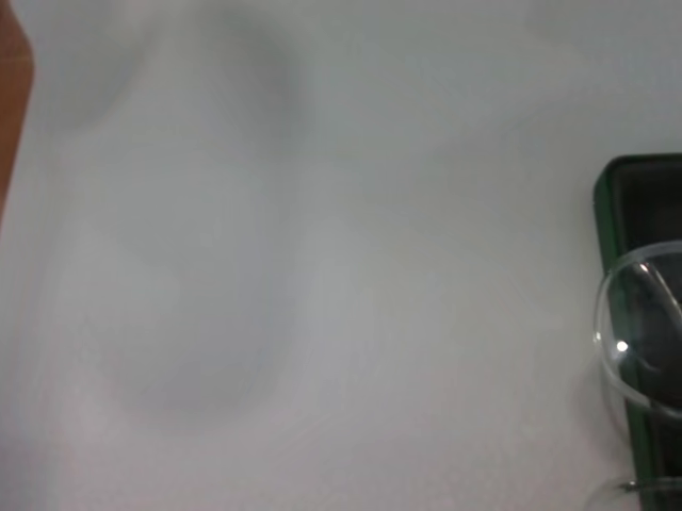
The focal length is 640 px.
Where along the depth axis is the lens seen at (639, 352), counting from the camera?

21.0 cm

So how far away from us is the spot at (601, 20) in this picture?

27.4 cm

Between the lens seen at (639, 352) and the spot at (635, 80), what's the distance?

11.7 cm

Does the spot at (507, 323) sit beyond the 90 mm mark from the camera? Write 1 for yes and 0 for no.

1

